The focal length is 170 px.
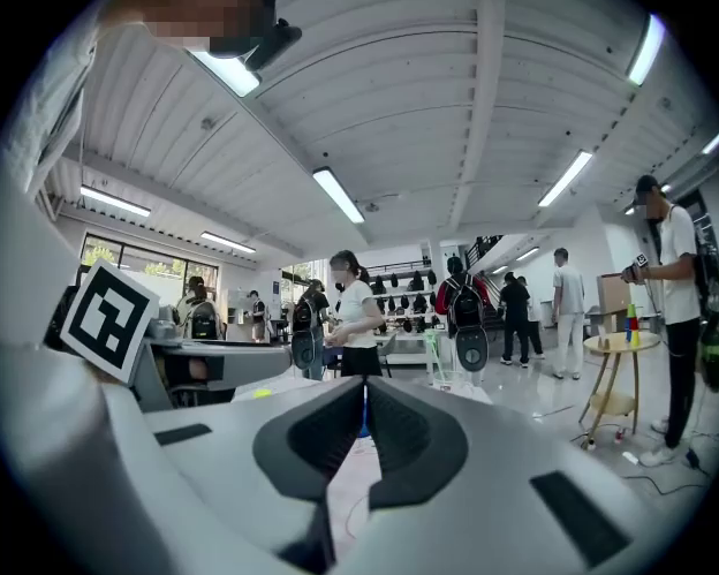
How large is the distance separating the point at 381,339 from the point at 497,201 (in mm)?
3268

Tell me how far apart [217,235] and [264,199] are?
1.156m

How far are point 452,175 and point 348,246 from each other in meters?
2.733

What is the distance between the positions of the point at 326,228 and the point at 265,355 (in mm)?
3705

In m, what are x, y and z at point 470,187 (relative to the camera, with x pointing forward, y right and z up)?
(2.014, 1.558, 1.431)

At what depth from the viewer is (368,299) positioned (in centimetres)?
111.9

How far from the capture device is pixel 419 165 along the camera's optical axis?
6.337ft

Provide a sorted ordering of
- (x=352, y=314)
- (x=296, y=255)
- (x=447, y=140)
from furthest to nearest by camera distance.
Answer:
(x=296, y=255), (x=447, y=140), (x=352, y=314)

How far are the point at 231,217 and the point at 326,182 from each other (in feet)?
7.128

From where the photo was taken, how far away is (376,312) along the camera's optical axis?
110.2cm

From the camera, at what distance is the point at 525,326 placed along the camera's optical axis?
2.167m

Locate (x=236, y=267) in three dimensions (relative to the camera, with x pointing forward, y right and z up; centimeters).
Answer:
(430.5, -341.8, 55.7)

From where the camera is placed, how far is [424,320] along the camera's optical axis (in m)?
2.902

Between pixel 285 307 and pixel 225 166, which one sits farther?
pixel 285 307

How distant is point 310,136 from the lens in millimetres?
1483

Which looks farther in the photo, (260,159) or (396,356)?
(396,356)

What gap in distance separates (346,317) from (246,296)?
4.279 metres

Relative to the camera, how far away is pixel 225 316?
3.808 metres

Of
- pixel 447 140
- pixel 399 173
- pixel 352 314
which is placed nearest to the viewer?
pixel 352 314

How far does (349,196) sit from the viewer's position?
2072 mm

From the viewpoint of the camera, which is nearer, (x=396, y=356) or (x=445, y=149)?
(x=445, y=149)

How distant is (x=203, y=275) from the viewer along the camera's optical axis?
12.489ft

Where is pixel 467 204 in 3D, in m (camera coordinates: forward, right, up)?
(2.682, 1.939, 1.519)
